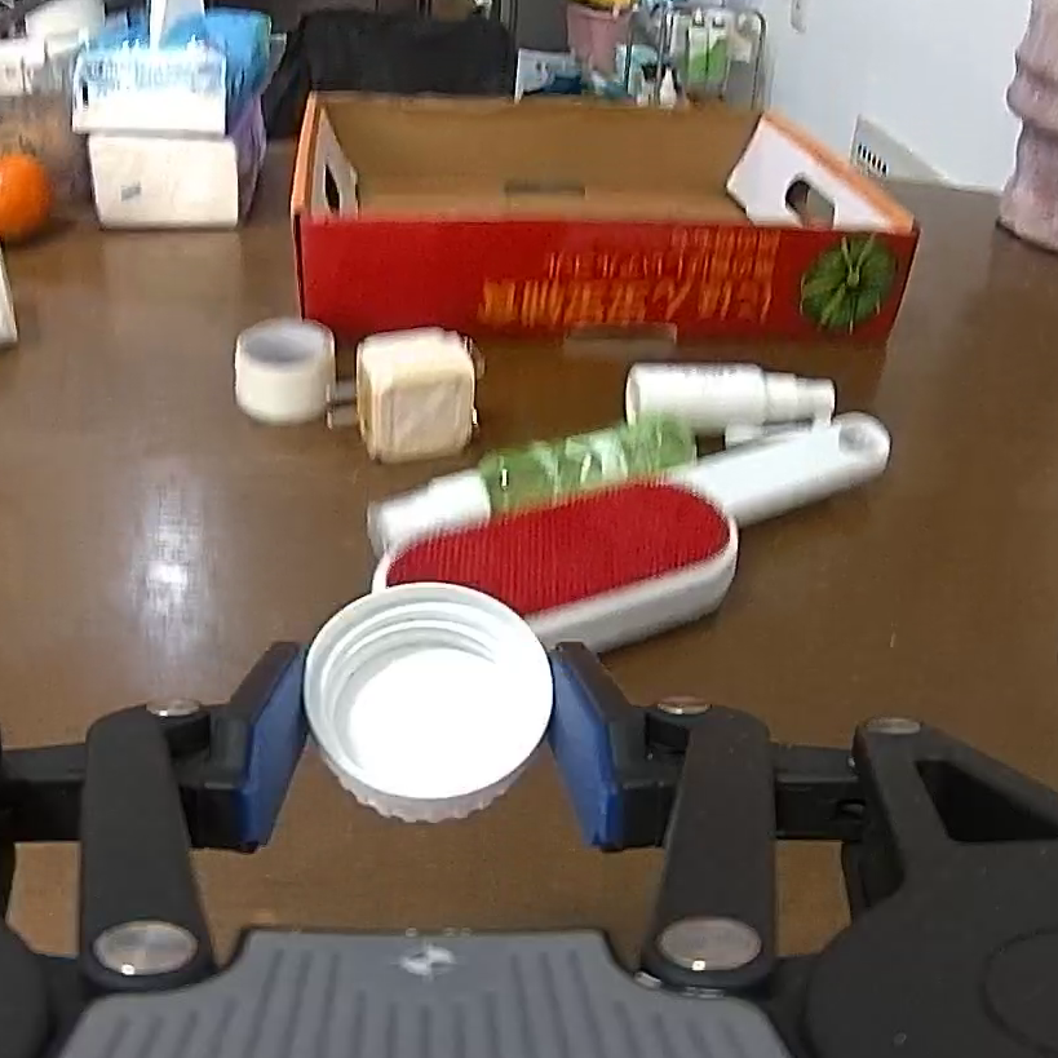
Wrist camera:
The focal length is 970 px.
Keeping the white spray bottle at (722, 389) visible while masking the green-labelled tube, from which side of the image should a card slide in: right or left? left
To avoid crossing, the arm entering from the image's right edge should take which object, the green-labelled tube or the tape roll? the green-labelled tube
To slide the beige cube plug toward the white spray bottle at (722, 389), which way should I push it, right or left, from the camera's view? right
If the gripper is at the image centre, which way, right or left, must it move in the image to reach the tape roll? left
